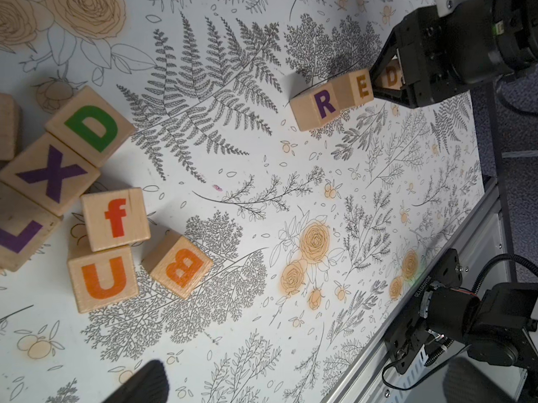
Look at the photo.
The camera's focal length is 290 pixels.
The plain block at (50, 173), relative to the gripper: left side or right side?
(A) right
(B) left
B

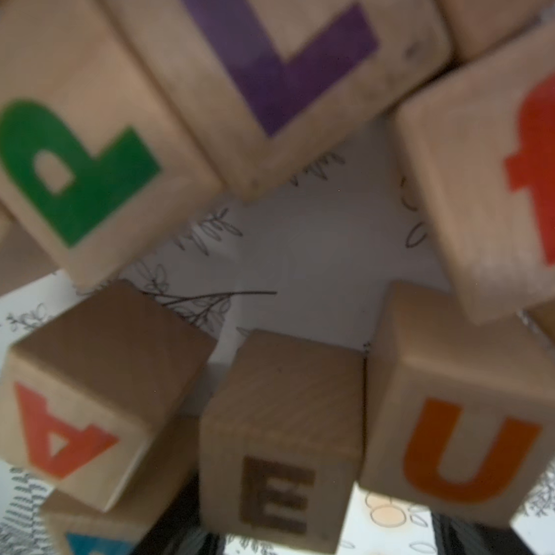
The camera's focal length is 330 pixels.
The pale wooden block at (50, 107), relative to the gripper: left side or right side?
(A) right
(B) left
B

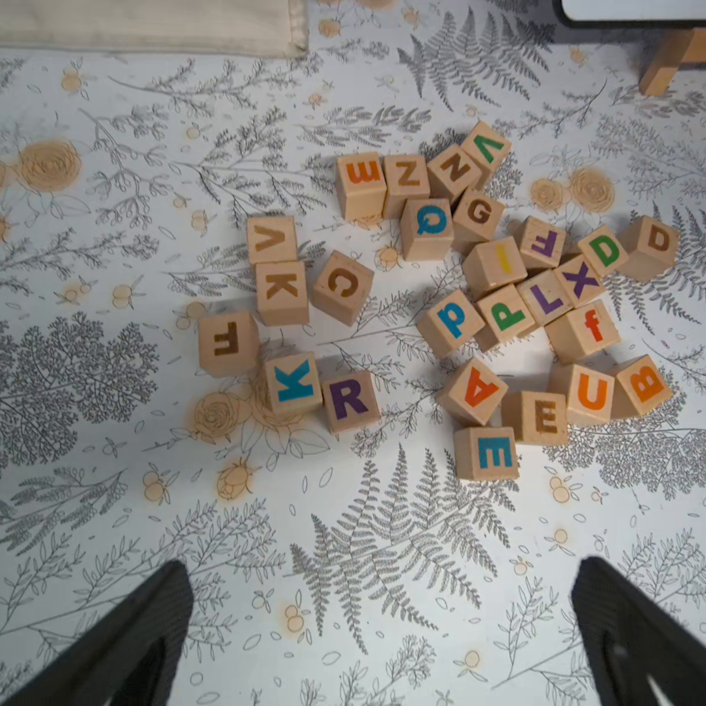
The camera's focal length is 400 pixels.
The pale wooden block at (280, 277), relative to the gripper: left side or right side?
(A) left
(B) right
A

